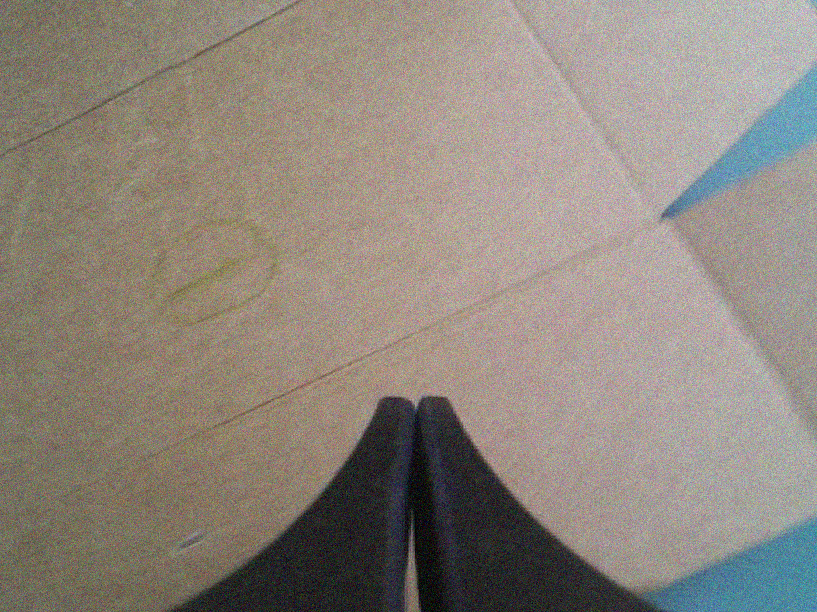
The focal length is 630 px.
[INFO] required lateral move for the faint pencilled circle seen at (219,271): left
